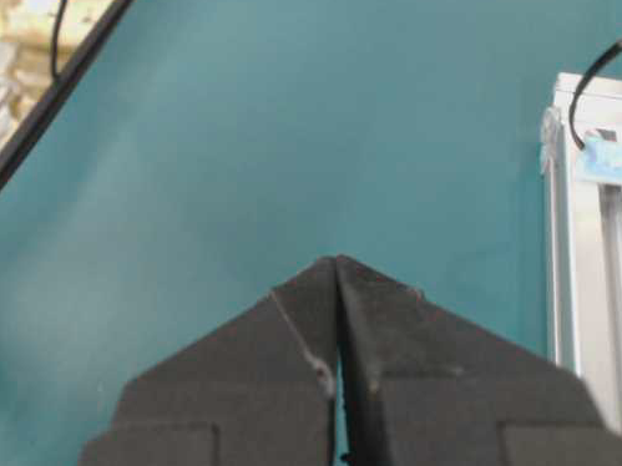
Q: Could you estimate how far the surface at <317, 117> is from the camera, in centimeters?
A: Around 33.2 cm
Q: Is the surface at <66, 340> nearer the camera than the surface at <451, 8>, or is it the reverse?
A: The surface at <66, 340>
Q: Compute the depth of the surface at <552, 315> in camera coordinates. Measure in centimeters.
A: Around 26.4 cm
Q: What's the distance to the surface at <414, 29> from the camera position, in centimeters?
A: Around 37.4 cm
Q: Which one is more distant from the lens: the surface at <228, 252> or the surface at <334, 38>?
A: The surface at <334, 38>
